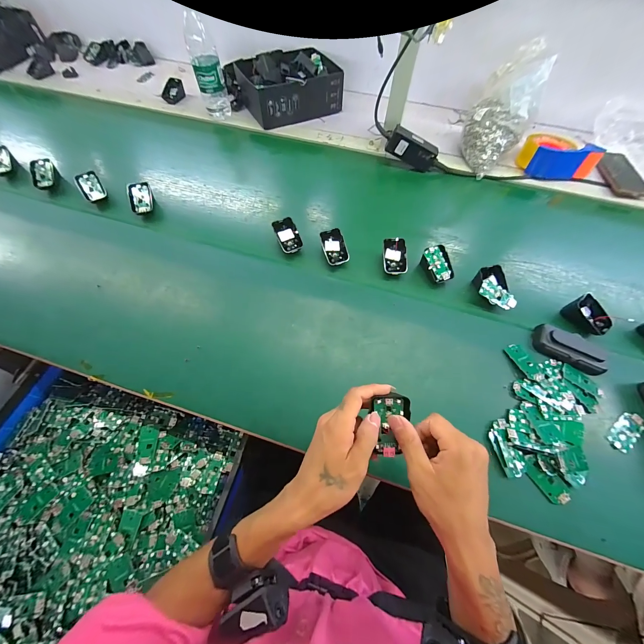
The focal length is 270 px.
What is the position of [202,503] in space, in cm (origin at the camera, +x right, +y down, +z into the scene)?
(-19.7, 29.8, 45.1)

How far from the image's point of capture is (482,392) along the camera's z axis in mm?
431

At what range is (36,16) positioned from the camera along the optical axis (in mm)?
911

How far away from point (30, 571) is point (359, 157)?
102.2 cm

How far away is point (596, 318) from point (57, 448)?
96.3 centimetres

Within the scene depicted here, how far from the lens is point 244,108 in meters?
0.791

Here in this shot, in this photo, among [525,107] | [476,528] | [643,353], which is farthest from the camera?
[525,107]

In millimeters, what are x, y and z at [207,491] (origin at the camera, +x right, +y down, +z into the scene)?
(-188, 279, 451)

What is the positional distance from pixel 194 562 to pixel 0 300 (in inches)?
20.82

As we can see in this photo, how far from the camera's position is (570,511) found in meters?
0.387

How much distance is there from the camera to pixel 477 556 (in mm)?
238

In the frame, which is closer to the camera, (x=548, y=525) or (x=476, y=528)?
(x=476, y=528)

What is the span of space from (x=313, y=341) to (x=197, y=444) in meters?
0.277

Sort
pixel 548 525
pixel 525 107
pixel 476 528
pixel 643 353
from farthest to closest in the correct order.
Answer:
pixel 525 107
pixel 643 353
pixel 548 525
pixel 476 528

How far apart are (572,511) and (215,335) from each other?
59.4cm

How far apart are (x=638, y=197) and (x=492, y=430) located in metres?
0.677

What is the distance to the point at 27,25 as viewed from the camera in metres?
0.893

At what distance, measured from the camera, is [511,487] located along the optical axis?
449 millimetres

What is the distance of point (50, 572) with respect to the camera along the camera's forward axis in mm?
412

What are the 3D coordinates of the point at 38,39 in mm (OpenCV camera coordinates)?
(-953, -950, 921)

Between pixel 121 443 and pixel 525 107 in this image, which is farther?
pixel 525 107

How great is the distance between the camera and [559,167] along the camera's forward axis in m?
0.635

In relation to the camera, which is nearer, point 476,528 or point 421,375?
point 476,528
